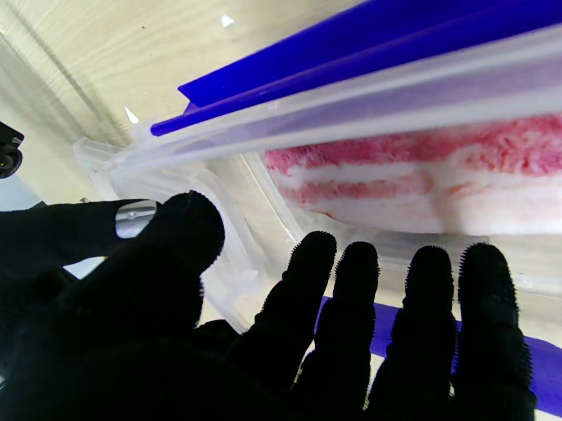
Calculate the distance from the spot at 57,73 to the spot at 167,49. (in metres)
0.135 metres.
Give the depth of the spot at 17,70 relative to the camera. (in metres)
0.277 metres.
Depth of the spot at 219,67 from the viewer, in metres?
0.153 metres.
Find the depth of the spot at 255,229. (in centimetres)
23.5 centimetres.
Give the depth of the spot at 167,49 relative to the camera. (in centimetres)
16.3 centimetres.
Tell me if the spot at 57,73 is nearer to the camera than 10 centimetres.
No.
